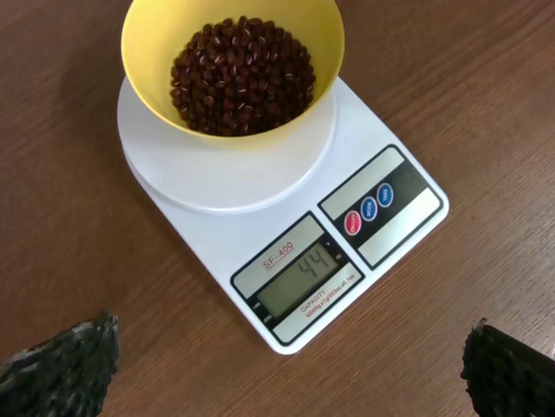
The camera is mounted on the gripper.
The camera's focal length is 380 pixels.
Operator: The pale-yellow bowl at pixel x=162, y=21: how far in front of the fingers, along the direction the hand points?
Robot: about 17.5 centimeters
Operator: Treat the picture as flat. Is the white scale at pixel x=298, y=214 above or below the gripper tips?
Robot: above
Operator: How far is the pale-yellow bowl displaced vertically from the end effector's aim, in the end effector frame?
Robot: 7.5 centimeters up
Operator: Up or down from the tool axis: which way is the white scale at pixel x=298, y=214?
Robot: down
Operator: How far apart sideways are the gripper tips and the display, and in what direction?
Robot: 0.6 centimeters right
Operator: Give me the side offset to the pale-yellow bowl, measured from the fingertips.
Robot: 7.9 centimeters left
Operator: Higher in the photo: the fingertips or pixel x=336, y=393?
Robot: the fingertips
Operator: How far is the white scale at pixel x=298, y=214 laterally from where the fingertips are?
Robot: 0.1 centimeters right
